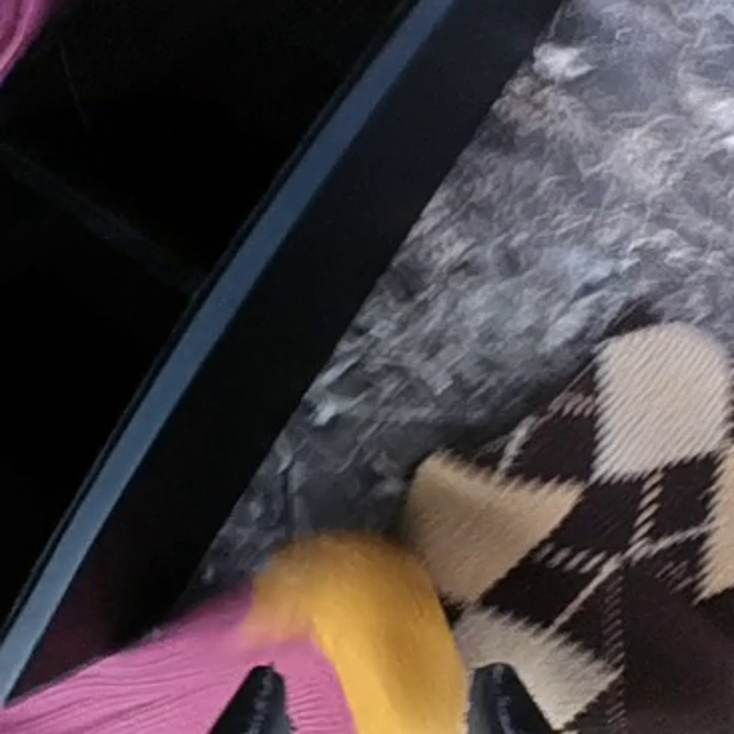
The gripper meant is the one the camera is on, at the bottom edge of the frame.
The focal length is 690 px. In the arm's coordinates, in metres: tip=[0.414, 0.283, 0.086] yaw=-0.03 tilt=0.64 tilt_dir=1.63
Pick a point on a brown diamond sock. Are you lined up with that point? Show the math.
Brown diamond sock: pixel (612, 548)
Going straight down, the gripper lands at: (392, 648)
Error right in the image ≈ 0.045 m
Error up in the image ≈ 0.018 m
Image right, in the arm's axes = (cos(yaw), sin(yaw)) = (cos(-0.03), sin(-0.03)) = (1.000, -0.030)
Image up, in the arm's axes = (-sin(yaw), cos(yaw)) = (0.030, 1.000)
Move = error right × image right + error up × image up = 0.045 × (1.000, -0.030) + 0.018 × (0.030, 1.000) = (0.046, 0.017) m
Target = tip + move = (0.414, 0.283) + (0.046, 0.017) = (0.460, 0.300) m
Distance to move = √(0.046² + 0.017²) = 0.049 m
Lined up (within 0.02 m)? 0.049 ≥ 0.02, so no
